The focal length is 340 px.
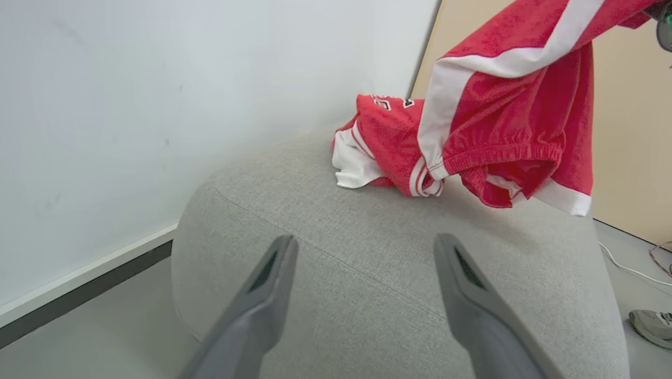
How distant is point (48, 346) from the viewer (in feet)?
1.674

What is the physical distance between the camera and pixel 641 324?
0.783 m

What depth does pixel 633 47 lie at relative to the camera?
109.8 cm

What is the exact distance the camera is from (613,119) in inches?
47.15

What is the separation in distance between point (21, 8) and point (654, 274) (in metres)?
1.709

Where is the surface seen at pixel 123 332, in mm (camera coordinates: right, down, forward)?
(-355, 239, 559)

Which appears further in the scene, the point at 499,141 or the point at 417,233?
the point at 417,233

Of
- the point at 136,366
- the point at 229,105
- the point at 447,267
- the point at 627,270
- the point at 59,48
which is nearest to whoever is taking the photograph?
the point at 447,267

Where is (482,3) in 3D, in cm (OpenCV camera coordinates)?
(55.2, -70.3, 128.0)

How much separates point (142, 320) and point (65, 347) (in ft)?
0.365

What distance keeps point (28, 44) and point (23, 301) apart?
1.179 ft

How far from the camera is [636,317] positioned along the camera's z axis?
80.3 cm

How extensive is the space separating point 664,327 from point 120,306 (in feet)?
4.088

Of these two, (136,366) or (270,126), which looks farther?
(270,126)

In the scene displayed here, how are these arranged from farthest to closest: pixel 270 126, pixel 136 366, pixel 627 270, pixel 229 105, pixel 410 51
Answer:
pixel 410 51
pixel 627 270
pixel 270 126
pixel 229 105
pixel 136 366

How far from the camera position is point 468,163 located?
0.330 metres

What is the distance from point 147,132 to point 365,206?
407 millimetres

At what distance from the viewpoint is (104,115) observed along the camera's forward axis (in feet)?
1.674

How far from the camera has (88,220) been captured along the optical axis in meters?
0.550

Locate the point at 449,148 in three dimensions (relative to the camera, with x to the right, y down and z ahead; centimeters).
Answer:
(11.4, -4.1, 33.6)

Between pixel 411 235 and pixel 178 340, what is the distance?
1.487 feet

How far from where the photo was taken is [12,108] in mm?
412
